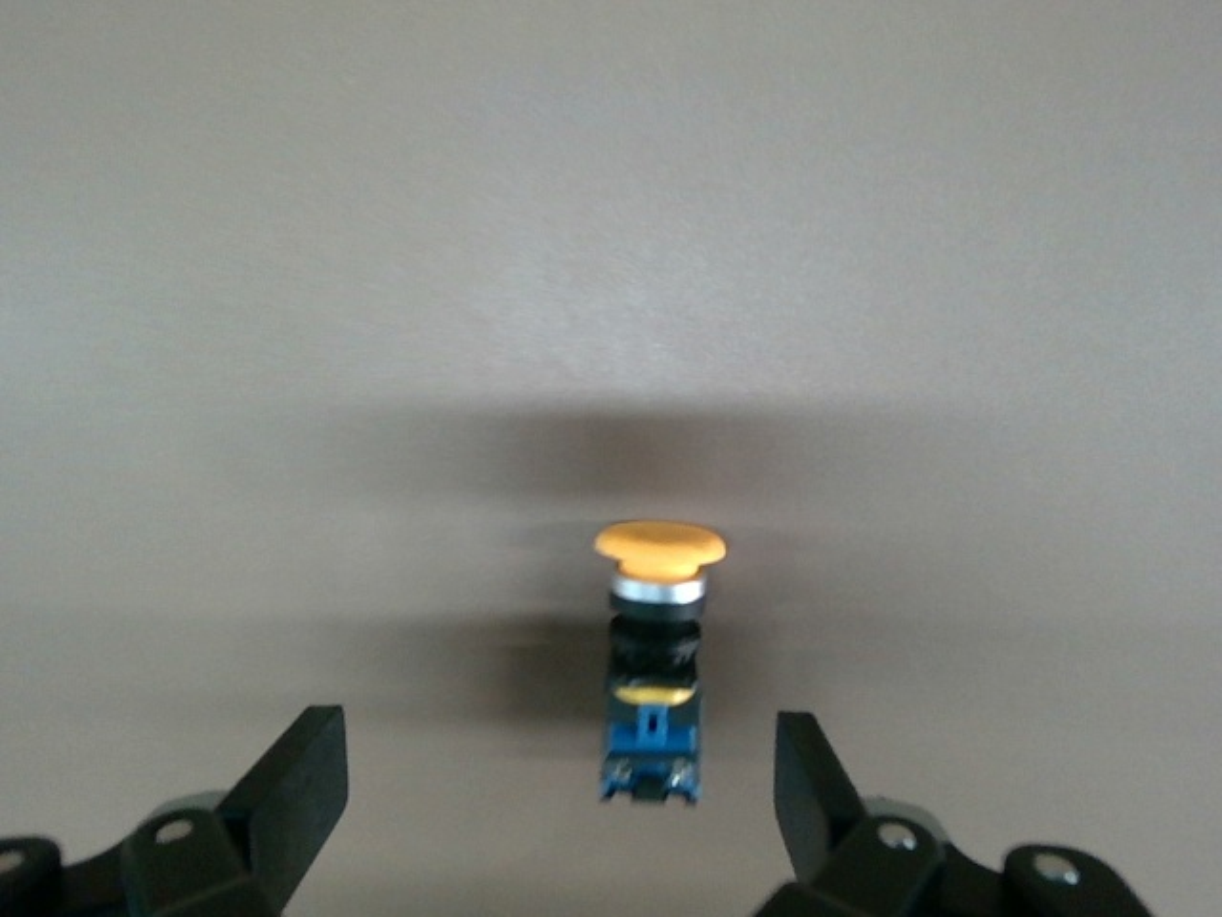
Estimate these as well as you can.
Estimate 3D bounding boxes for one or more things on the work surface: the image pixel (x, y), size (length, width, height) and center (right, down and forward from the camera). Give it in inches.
1. yellow push button switch: [648, 551]; [1.5, 0.5, 1.2]; [0.6, 1.1, 8.9] in

